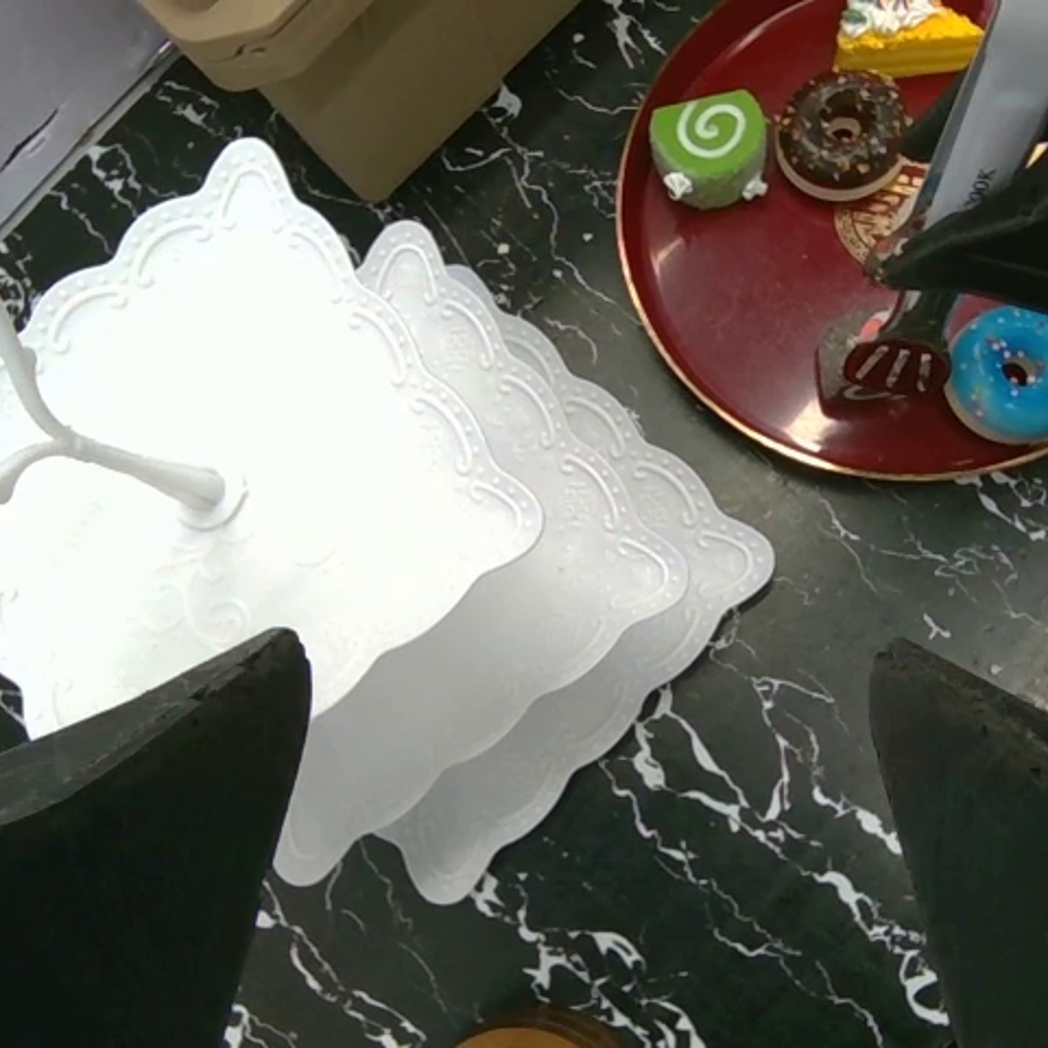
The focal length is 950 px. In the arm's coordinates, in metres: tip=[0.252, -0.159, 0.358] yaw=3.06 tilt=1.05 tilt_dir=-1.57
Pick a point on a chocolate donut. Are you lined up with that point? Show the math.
Chocolate donut: pixel (846, 110)
Going straight down, the gripper lands at: (682, 678)
Offset right in the picture: about 0.090 m
Offset up in the picture: about 0.293 m
Picture right, in the arm's axes = (cos(yaw), sin(yaw)) = (cos(3.06), sin(3.06)) = (-0.997, 0.082)
Picture up, in the arm's axes = (-sin(yaw), cos(yaw)) = (-0.082, -0.997)
Move = offset right * picture right + offset up * picture up = 0.090 * (-0.997, 0.082) + 0.293 * (-0.082, -0.997) = (-0.114, -0.285) m
Target = tip + move = (0.252, -0.159) + (-0.114, -0.285) = (0.138, -0.444) m
Distance to move = sqrt((-0.114)^2 + (-0.285)^2) = 0.307 m
Lined up (within 0.02 m)? 0.307 >= 0.02, so no
